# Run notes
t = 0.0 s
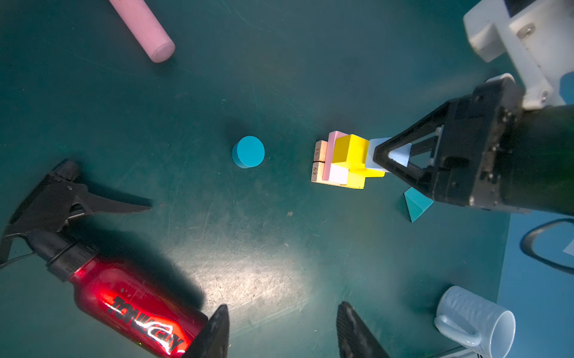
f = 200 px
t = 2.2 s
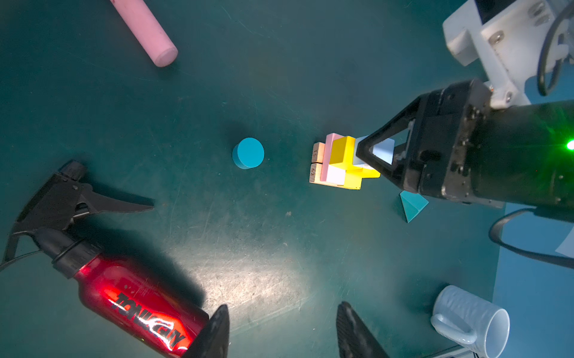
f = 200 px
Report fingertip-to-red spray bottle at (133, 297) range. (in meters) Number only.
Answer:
0.153
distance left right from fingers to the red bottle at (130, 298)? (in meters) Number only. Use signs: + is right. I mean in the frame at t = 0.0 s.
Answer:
-0.127
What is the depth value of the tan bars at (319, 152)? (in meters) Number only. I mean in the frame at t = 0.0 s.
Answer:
0.263
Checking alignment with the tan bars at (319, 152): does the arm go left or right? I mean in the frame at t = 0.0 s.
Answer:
right
